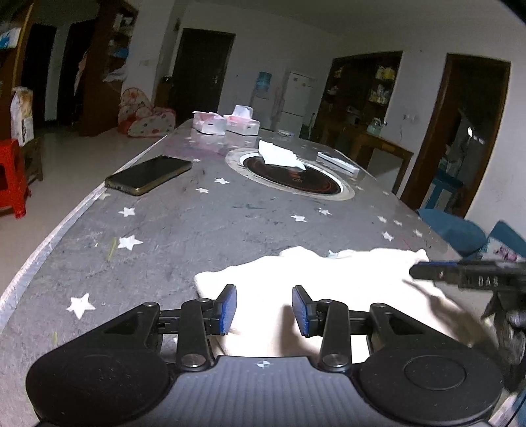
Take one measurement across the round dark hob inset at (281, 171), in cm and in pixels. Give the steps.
True size ≈ 24.2 cm
Opposite edges: (243, 161), (339, 187)
Size in pixels = √((339 - 243)² + (187 - 161)²) = 99 px
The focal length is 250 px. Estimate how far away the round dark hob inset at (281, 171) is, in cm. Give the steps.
Depth = focal length · true size / size in pixels = 250 · 24.2 / 99 = 61.1 cm
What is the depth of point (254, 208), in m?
0.35
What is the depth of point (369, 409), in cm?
4.1
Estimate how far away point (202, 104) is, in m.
4.25
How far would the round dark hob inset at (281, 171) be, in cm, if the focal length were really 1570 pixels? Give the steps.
Depth = focal length · true size / size in pixels = 1570 · 24.2 / 99 = 383.8 cm
